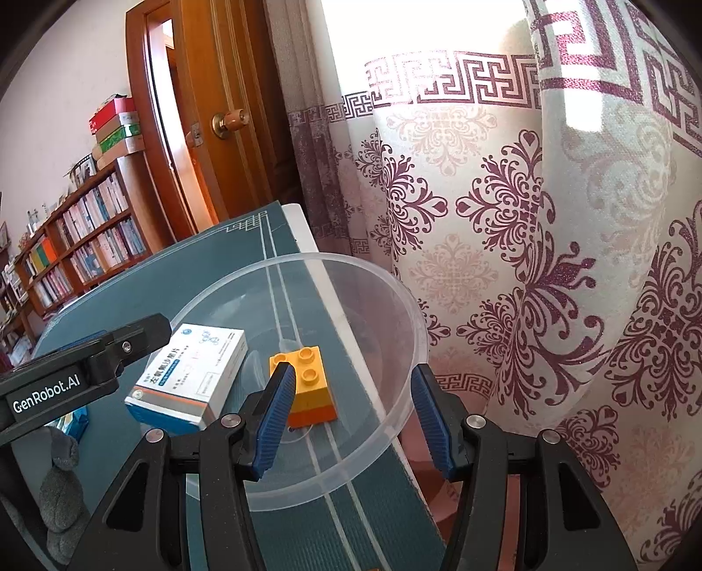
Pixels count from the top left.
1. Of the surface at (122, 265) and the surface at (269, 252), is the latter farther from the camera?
no
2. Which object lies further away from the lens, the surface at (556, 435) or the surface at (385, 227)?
the surface at (385, 227)
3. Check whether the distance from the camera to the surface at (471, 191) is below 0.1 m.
no
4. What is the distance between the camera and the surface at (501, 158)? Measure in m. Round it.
0.19 m
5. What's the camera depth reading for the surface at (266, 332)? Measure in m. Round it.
0.23 m
